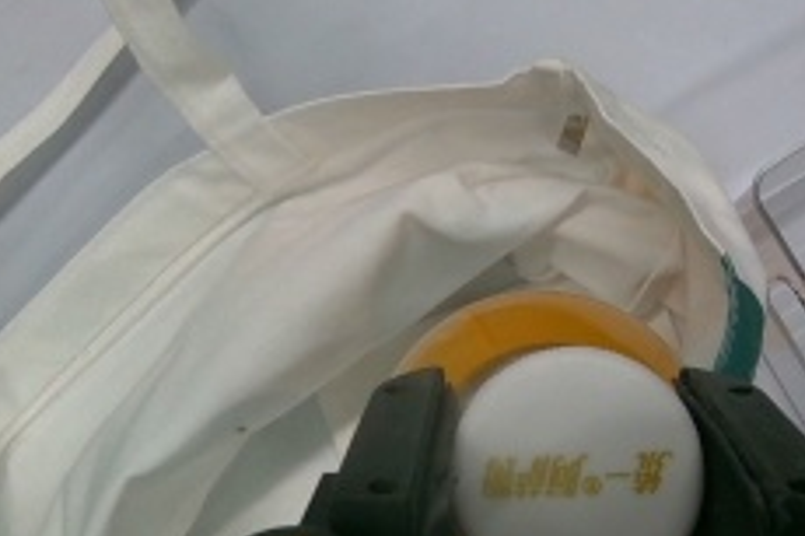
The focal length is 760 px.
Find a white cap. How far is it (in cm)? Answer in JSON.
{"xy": [579, 443], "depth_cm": 9.1}
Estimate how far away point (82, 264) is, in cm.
28.4
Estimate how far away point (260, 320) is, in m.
0.24
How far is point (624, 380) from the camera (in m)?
0.09
